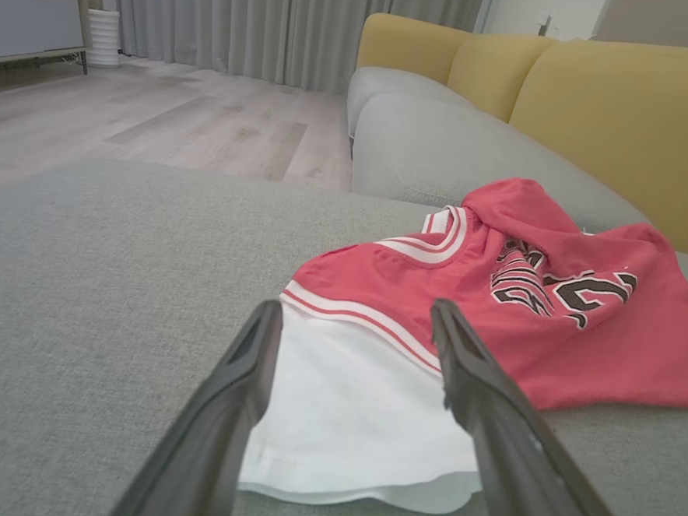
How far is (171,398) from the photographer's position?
188 millimetres

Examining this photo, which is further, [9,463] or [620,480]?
[620,480]

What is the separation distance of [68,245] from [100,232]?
25mm

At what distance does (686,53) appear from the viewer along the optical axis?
83.4 centimetres

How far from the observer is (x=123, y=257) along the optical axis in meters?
0.28

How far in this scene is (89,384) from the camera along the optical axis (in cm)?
18.7

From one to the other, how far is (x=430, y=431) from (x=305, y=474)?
6.3cm

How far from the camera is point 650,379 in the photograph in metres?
0.23

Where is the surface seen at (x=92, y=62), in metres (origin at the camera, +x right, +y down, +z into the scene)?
(-1.736, -1.349, 2.676)

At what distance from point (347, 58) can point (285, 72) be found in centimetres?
56.1

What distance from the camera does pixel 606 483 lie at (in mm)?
182

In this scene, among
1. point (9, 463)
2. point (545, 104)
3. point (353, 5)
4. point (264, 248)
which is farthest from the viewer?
point (353, 5)

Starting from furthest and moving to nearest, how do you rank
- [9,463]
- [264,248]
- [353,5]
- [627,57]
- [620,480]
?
[353,5] → [627,57] → [264,248] → [620,480] → [9,463]

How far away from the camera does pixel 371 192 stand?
77.5 centimetres

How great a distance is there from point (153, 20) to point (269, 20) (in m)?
0.99

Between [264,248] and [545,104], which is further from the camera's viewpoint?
[545,104]

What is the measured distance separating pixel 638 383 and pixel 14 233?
452 mm

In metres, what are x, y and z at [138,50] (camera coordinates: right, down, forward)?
(-1.796, -1.809, 3.403)

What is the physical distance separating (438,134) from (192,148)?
113.0cm

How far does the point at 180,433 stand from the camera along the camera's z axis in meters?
0.07

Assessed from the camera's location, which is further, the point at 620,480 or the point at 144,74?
the point at 144,74

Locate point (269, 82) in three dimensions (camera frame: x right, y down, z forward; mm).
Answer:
(-656, -1554, 3455)

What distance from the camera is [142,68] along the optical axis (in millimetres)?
2989
